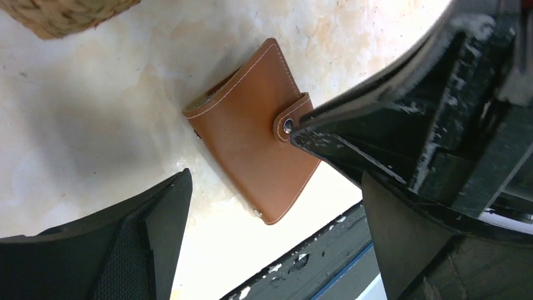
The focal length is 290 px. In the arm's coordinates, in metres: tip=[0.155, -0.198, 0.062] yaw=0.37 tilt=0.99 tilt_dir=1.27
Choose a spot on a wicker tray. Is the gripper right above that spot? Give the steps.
Wicker tray: at (58, 7)
Going straight down, the gripper lands at: (236, 165)
Gap right in the picture ~ -0.086 m
Gap up in the picture ~ 0.067 m
Picture right, in the arm's axes = (cos(yaw), sin(yaw)) = (cos(0.37), sin(0.37)) = (0.932, 0.362)
Picture up, in the arm's axes = (-sin(yaw), cos(yaw)) = (-0.362, 0.932)
Move = gap right * picture right + gap up * picture up = -0.086 * (0.932, 0.362) + 0.067 * (-0.362, 0.932) = (-0.104, 0.031) m
Goal = tip + move = (0.155, -0.198) + (-0.104, 0.031) = (0.051, -0.167) m
Length of the move = sqrt((-0.104)**2 + 0.031**2) = 0.109 m
Lined up (within 0.02 m)? 0.109 >= 0.02, so no
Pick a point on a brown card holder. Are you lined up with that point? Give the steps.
Brown card holder: at (245, 113)
Going straight down, the gripper lands at: (236, 165)
Gap right in the picture ~ 0.004 m
Gap up in the picture ~ 0.032 m
Picture right, in the arm's axes = (cos(yaw), sin(yaw)) = (cos(0.37), sin(0.37)) = (0.932, 0.362)
Picture up, in the arm's axes = (-sin(yaw), cos(yaw)) = (-0.362, 0.932)
Move = gap right * picture right + gap up * picture up = 0.004 * (0.932, 0.362) + 0.032 * (-0.362, 0.932) = (-0.008, 0.031) m
Goal = tip + move = (0.155, -0.198) + (-0.008, 0.031) = (0.147, -0.167) m
Length of the move = sqrt((-0.008)**2 + 0.031**2) = 0.032 m
Lined up (within 0.02 m)? 0.032 >= 0.02, so no
